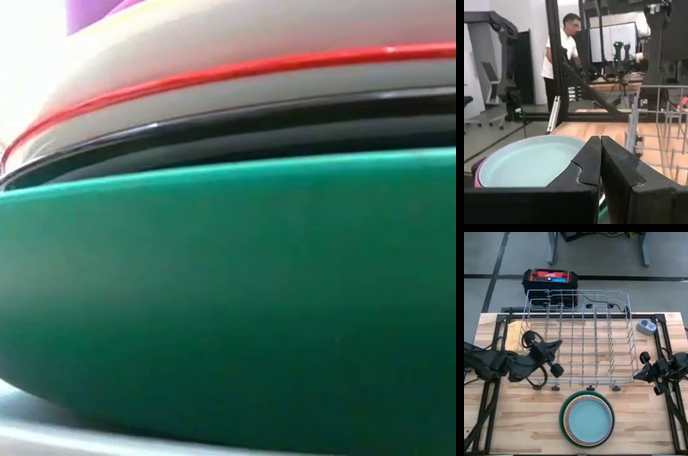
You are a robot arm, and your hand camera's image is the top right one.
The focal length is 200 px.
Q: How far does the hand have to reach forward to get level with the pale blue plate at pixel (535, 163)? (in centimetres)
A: 21.8 cm or so.
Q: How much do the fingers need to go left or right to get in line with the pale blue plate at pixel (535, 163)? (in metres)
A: Estimate: 0.105 m left.
